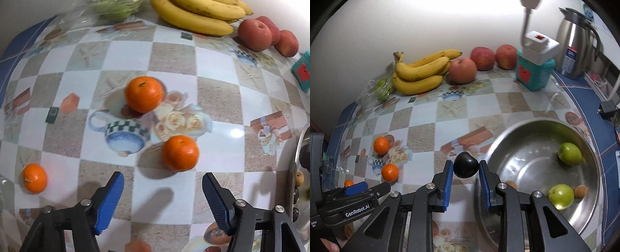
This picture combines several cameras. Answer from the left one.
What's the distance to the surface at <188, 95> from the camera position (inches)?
6.8 inches
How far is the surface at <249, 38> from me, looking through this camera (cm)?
19.1 centimetres
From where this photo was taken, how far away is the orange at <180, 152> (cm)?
12.3 centimetres
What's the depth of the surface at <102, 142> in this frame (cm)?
15.4 centimetres
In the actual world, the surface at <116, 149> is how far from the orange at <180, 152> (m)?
0.070 metres
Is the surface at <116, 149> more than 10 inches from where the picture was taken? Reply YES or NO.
NO
